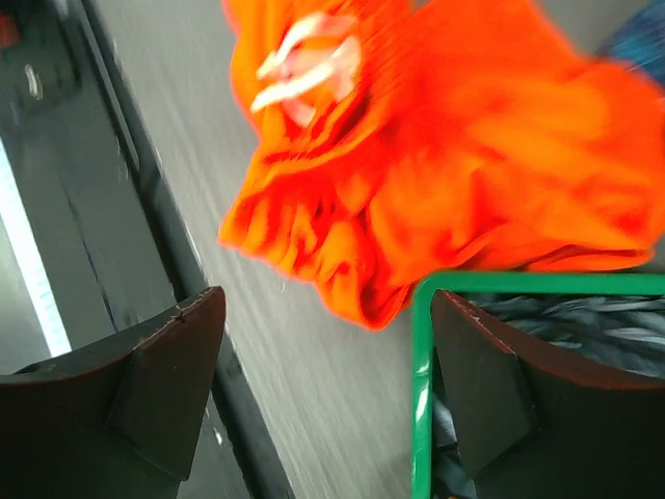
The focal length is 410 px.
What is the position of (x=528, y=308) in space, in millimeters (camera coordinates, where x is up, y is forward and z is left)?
(-36, 248, -119)

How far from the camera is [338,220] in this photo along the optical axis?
0.889 feet

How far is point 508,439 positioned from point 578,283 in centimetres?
18.1

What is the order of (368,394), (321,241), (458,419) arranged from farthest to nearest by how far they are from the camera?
(368,394) > (321,241) > (458,419)

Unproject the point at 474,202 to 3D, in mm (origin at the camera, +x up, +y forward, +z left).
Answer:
(28, 245, -85)

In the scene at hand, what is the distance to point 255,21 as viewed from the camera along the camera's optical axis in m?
0.265

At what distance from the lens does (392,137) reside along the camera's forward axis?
0.856ft

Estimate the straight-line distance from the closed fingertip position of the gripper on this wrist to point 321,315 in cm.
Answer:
17.1

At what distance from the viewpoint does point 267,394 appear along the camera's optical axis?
1.063 feet

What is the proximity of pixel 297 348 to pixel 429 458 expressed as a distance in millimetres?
125

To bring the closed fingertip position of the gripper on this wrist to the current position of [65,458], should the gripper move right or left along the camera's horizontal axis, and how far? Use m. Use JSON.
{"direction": "left", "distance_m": 0.040}

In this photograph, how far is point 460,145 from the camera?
24.7cm

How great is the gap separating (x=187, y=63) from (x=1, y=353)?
0.300 meters

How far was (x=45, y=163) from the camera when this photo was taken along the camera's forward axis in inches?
13.68

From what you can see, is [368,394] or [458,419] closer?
[458,419]

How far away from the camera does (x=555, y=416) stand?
67mm

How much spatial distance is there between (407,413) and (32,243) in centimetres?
34.6

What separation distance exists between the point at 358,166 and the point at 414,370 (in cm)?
13.1

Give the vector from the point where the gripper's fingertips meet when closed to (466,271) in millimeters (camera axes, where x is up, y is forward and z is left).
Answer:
(4, 94, -82)

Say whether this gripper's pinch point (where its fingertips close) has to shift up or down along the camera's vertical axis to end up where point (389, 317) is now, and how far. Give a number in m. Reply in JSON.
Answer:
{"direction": "down", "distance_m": 0.026}

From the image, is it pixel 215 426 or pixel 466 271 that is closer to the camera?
pixel 466 271

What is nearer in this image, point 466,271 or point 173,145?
point 466,271

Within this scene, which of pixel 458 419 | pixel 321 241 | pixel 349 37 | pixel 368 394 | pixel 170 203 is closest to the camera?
pixel 458 419

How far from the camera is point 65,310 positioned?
346 millimetres

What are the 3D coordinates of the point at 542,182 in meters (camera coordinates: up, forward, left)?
(0.039, 0.234, -0.121)

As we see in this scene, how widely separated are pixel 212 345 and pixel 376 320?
14.3cm

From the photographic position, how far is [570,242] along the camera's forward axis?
23.5cm
